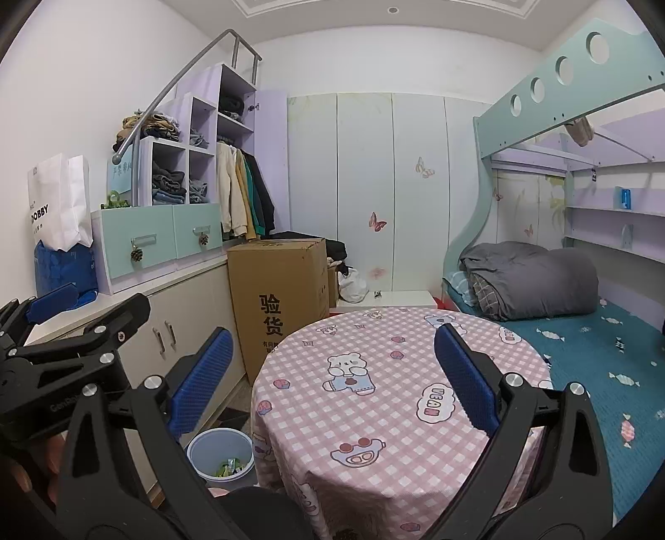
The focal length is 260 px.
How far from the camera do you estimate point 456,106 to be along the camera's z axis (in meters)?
1.47

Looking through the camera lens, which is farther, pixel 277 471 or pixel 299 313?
pixel 299 313

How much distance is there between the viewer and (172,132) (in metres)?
0.91

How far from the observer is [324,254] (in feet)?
4.67

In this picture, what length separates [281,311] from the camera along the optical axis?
1234 millimetres

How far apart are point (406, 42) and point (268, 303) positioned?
218.3 cm

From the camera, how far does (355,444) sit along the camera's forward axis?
281 millimetres

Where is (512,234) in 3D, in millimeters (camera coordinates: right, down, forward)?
(1370, -247, 1613)

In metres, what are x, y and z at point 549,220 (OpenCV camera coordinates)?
(1.762, -0.370, 1.512)

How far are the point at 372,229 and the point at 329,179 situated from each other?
0.47 meters

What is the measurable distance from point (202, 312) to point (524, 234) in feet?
7.18

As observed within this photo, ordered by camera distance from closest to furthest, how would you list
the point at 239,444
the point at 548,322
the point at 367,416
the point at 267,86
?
the point at 367,416
the point at 239,444
the point at 548,322
the point at 267,86

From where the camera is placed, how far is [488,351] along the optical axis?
1.482 feet

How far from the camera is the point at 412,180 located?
166.3 centimetres

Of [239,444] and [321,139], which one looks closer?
[239,444]

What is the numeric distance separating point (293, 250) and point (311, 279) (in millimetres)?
152

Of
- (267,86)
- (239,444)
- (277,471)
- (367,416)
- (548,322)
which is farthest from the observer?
(267,86)

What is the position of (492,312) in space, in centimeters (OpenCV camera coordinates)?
(80.4, 22.4, 111.3)

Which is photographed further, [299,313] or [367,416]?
[299,313]

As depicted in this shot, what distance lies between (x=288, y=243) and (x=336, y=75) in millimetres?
1393

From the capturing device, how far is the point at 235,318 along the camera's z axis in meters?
1.30

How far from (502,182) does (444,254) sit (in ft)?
2.40

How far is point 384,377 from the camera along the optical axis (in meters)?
0.42
